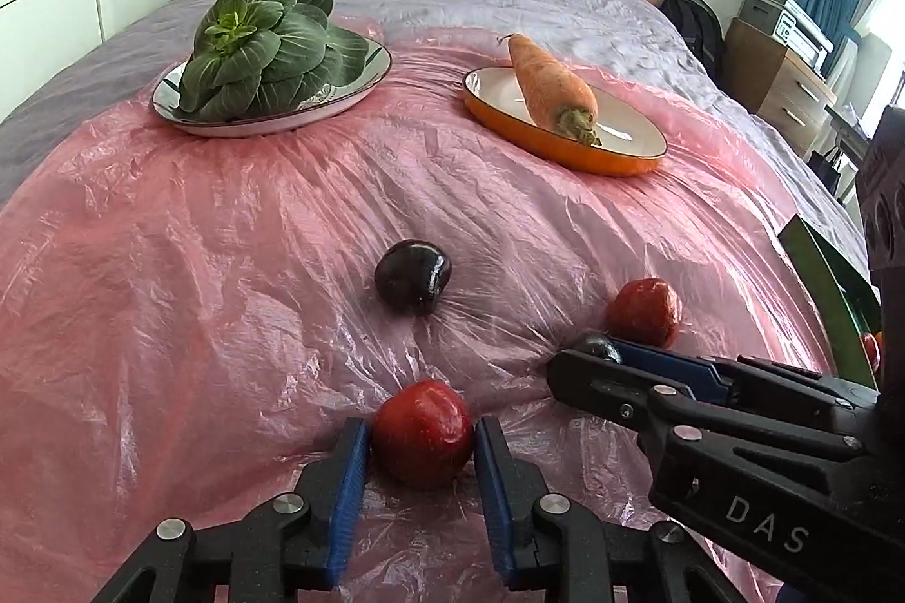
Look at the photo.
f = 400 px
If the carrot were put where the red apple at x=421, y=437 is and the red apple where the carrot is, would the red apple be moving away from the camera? Yes
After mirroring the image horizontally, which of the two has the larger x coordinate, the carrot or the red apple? The red apple
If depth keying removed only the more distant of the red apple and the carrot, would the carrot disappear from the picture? Yes
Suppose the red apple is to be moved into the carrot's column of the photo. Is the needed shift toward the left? No
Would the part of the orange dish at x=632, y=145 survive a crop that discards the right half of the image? No
